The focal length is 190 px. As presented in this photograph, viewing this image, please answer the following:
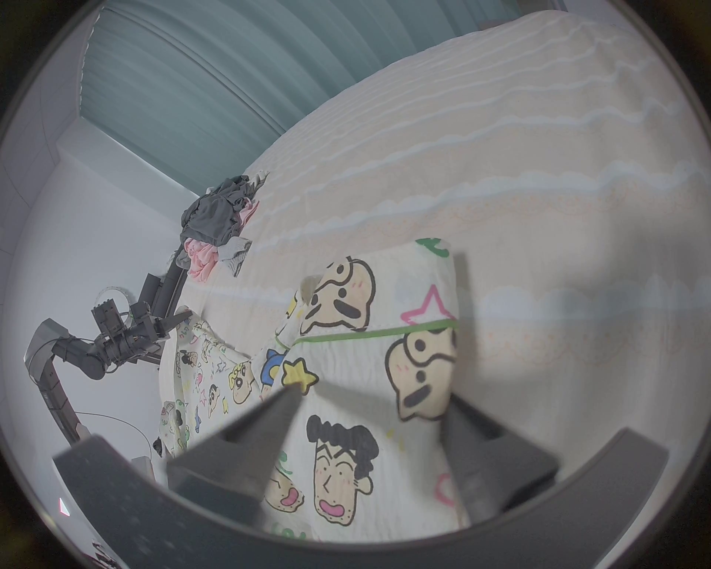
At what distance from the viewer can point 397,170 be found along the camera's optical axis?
159mm

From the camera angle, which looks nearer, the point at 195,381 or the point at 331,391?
the point at 331,391

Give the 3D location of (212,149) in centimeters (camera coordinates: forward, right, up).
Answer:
(126.5, -131.5, 124.1)

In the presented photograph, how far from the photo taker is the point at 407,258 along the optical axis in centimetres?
8.1

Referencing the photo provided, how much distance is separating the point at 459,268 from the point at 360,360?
7.1 centimetres

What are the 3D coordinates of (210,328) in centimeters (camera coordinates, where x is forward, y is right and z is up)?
(28.7, -25.9, -7.8)

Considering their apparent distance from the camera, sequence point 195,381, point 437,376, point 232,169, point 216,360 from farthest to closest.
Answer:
point 232,169, point 195,381, point 216,360, point 437,376

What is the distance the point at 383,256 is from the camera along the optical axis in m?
0.087

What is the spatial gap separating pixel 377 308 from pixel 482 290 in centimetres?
5.4

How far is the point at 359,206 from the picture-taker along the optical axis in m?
0.168

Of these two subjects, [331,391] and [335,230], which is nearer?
[331,391]

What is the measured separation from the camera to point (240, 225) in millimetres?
421

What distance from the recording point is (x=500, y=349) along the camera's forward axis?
71 millimetres

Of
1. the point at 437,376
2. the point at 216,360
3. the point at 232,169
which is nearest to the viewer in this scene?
the point at 437,376

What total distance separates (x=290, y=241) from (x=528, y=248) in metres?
0.222

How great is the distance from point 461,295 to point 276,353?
4.89 inches

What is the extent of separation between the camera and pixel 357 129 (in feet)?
0.875

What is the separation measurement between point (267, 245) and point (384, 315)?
0.775 ft

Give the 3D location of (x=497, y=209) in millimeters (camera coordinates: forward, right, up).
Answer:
(93, 84, 45)

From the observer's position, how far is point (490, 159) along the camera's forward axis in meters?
0.105

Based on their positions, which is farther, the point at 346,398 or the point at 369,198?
the point at 369,198

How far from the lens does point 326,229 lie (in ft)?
0.603

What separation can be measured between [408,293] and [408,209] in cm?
8.4
